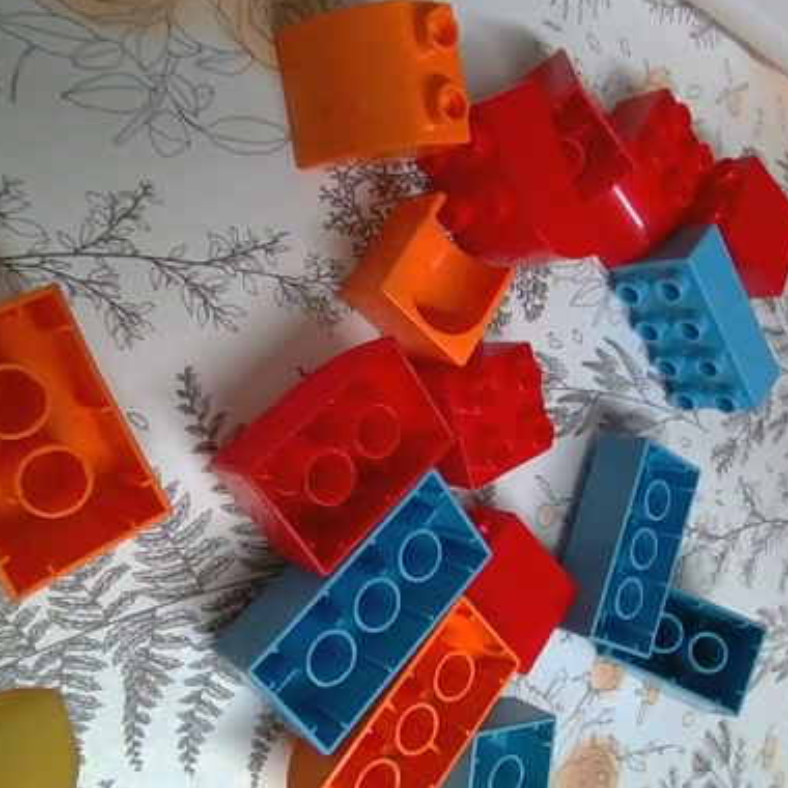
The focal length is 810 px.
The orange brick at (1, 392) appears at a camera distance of 14.0 cm.
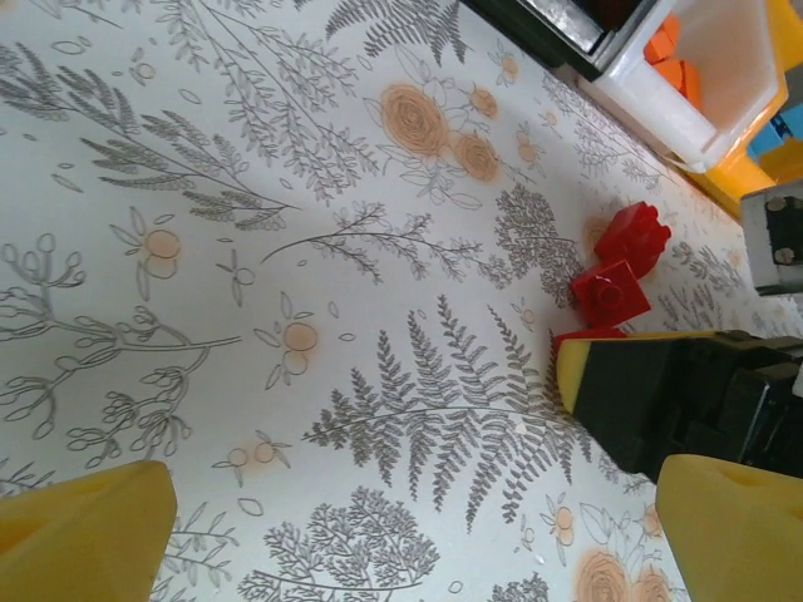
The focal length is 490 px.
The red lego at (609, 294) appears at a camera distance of 27.3 cm.
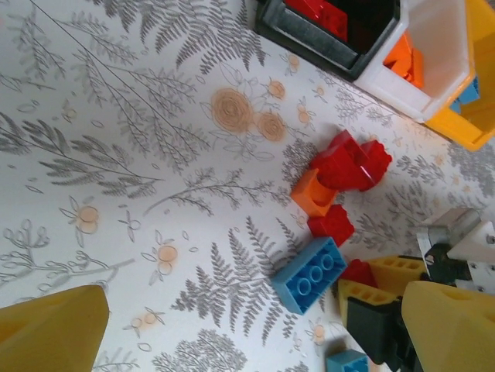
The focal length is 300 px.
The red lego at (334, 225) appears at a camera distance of 27.1 cm.
